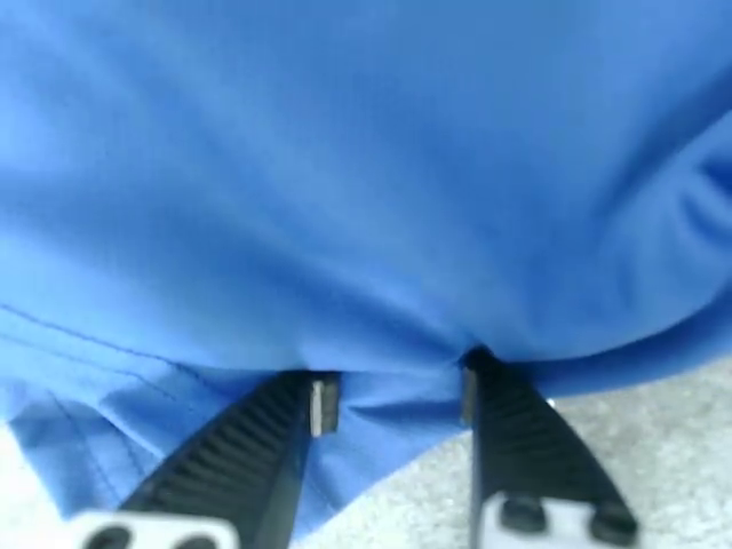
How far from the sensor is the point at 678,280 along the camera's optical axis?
0.106 meters

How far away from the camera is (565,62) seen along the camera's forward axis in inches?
3.43

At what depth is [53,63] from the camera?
0.088 meters

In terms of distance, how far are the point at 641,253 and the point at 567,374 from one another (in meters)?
0.031

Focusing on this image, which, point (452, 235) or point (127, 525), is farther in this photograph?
point (452, 235)

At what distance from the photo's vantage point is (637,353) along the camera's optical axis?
0.373ft

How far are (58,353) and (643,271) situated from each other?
0.125 metres

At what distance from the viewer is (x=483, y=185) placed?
9.9cm

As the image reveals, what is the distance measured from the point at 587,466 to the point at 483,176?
53 mm

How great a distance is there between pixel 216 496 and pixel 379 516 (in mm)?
79

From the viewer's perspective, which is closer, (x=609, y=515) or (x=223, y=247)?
(x=609, y=515)

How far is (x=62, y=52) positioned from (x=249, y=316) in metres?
0.058

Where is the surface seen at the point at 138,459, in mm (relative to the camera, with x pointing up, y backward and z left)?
(-46, -126, 52)

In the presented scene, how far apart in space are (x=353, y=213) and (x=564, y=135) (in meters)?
0.041

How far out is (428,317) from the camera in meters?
0.113

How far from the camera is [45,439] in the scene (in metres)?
0.123

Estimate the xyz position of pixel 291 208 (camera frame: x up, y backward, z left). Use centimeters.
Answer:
(1.2, -10.1, 1.3)

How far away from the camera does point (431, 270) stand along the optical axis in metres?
0.107

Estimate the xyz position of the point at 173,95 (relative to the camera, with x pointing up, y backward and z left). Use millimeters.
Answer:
(30, -90, 32)

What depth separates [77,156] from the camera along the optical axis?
9.5cm
